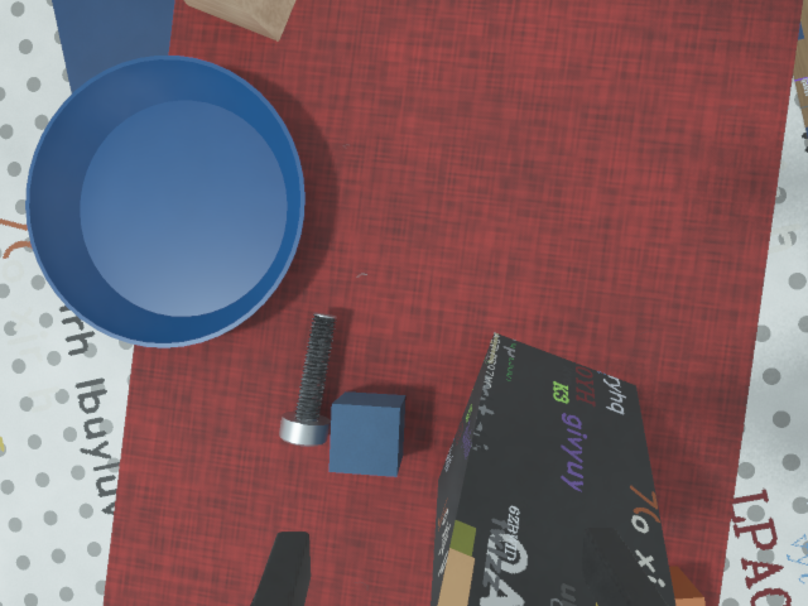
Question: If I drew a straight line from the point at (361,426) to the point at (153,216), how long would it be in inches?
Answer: 6 in

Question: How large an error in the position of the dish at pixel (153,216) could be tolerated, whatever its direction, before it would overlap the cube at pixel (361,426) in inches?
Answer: 2 in

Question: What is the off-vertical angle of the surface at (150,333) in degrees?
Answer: 32°

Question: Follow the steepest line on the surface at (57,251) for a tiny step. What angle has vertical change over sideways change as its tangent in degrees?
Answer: 56°

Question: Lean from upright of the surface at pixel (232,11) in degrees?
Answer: 0°

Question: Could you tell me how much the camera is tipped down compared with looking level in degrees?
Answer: 85°

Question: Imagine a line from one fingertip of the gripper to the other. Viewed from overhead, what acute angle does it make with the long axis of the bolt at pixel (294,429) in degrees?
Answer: 79°

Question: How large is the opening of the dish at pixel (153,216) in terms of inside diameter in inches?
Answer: 5 in

